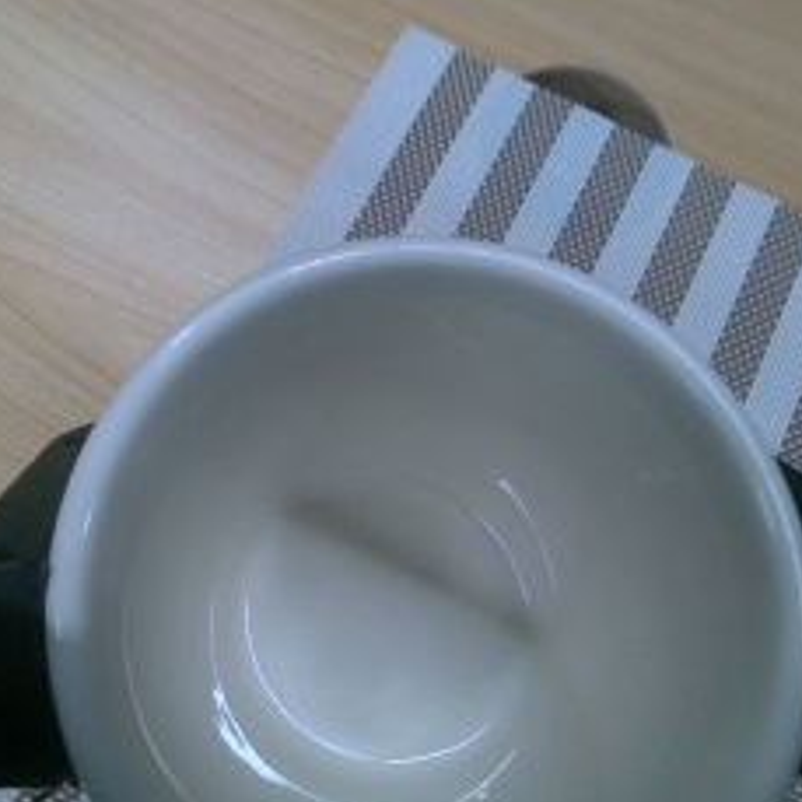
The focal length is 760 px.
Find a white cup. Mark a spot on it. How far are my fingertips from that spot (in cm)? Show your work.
Where the fingertips would meet: pixel (388, 453), depth ~ 11.2 cm
White cup: pixel (429, 597), depth ~ 9.2 cm
Ahead = object depth - fingertip depth = 9.2 - 11.2 = -2.0 cm
Right of the fingertips ~ 0.3 cm
Down from the fingertips ~ 1.6 cm
Distance = sqrt(ahead**2 + right**2 + down**2) = sqrt((-2.0)**2 + 0.3**2 + 1.6**2) = 2.6 cm
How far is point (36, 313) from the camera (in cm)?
17.8
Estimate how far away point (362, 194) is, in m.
0.19
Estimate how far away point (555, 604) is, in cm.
8.8
